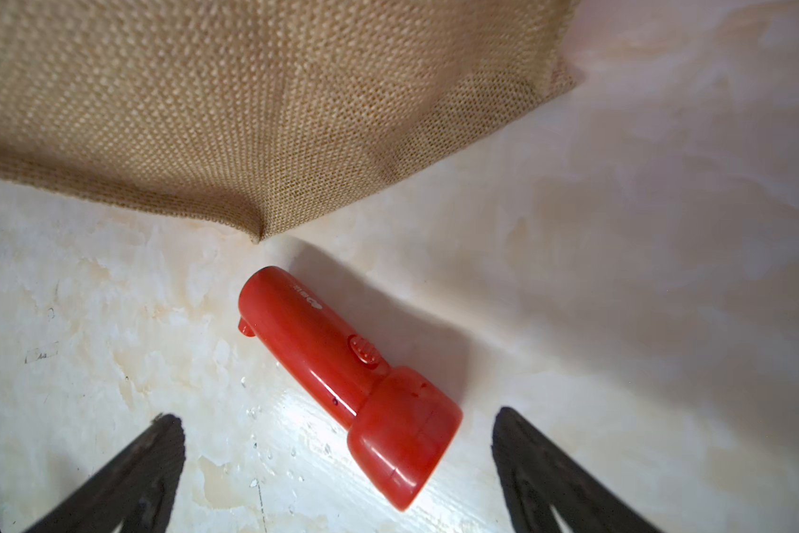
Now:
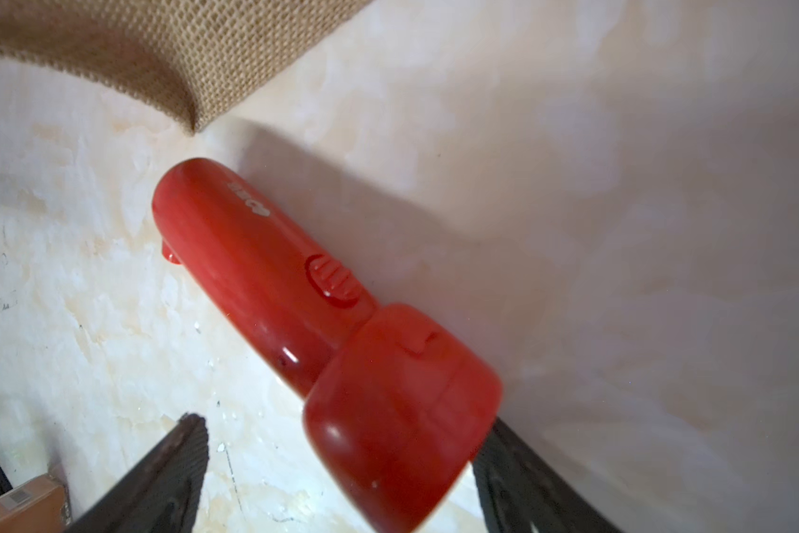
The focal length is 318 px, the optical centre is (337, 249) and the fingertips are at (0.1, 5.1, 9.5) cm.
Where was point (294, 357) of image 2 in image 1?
[341, 399]
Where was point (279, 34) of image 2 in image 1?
[332, 201]
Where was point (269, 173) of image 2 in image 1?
[312, 276]
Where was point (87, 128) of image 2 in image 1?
[163, 221]
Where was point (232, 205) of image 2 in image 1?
[296, 300]
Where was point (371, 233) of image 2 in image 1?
[383, 321]
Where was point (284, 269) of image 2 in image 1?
[333, 343]
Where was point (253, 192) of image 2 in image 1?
[308, 292]
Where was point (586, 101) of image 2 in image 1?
[503, 264]
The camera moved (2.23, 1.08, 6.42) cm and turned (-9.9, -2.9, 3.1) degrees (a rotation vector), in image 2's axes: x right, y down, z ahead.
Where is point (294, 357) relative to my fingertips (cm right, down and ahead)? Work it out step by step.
In image 1: (341, 399)
Lens distortion: small
Corrected for the turn = (341, 399) rotated by (9.9, 2.9, -3.1) degrees = (363, 336)
Shift in x = 363 − 294 = 69 px
Pixels from centre = 363 − 337 = 26 px
Depth = (focal length × move right − pixels from centre × move ahead) / shift = (318 × 2.23 − 26 × 6.42) / 69 = (709.14 − 166.92) / 69 = 542.22 / 69 = 7.9 cm
Right of the camera ≈ -1.1 cm
Down from the camera ≈ 2.5 cm
From the fingertips = (right, down, depth) − fingertips = (-1.1, 2.5, 7.9) − (0.1, 5.1, 9.5) = (-1.2, -2.6, -1.6) cm
Would closing now pinch that exact spot? no
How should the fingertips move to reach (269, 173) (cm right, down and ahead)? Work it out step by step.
In image 1: (312, 276)
Lens distortion: small
Corrected for the turn = (312, 276) rotated by (9.9, 2.9, -3.1) degrees = (328, 222)
Shift in x = 328 − 269 = 59 px
Pixels from centre = 328 − 337 = -9 px
Depth = (focal length × move right − pixels from centre × move ahead) / shift = (318 × 2.23 − (-9) × 6.42) / 59 = (709.14 − (-57.78)) / 59 = 766.92 / 59 = 13.0 cm
Right of the camera ≈ -2.8 cm
Down from the camera ≈ -2.9 cm
From the fingertips = (right, down, depth) − fingertips = (-2.8, -2.9, 13.0) − (0.1, 5.1, 9.5) = (-2.9, -8.0, 3.5) cm
Would closing now pinch that exact spot? no
